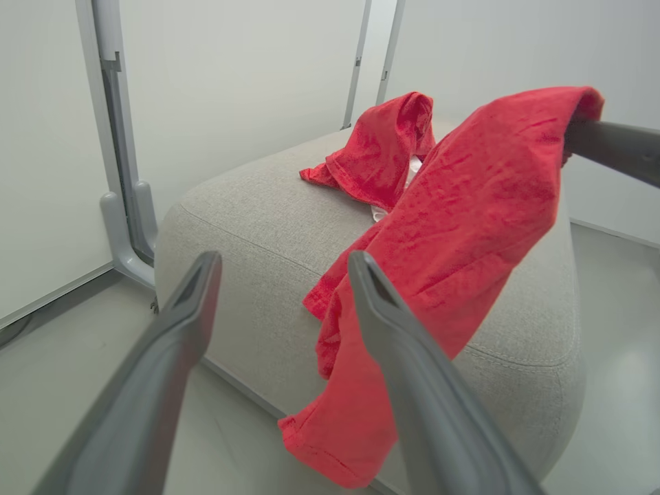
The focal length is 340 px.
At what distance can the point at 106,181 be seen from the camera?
635 millimetres

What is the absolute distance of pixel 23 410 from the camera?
49.4 centimetres

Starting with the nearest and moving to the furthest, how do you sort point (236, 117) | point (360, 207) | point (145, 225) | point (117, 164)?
point (360, 207) < point (117, 164) < point (145, 225) < point (236, 117)

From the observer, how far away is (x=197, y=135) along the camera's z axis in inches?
31.71

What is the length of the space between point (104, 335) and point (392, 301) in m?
0.756

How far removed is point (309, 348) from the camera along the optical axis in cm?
37.5

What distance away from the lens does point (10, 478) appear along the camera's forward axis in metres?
0.417

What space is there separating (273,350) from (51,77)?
0.557 meters

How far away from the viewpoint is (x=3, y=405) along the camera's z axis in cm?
49.0

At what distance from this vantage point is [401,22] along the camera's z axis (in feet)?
4.012

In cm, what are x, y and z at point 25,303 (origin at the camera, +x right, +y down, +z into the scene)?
(-57.4, 10.8, 56.9)

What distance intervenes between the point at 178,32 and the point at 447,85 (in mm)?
972

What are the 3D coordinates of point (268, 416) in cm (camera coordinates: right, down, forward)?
(-10.5, 29.1, 57.1)

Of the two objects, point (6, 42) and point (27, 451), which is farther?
point (27, 451)

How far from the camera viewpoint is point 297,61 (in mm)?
1042

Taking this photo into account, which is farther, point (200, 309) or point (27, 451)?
point (27, 451)

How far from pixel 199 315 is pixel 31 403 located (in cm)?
68.2

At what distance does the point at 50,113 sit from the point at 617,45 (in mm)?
1458

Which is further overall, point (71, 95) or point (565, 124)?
point (71, 95)

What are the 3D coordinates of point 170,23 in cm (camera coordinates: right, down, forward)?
(-31.9, -45.3, 62.1)

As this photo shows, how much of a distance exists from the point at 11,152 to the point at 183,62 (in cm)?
38.5

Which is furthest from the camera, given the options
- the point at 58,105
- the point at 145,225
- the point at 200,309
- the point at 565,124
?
the point at 145,225

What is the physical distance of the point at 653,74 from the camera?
1008 mm
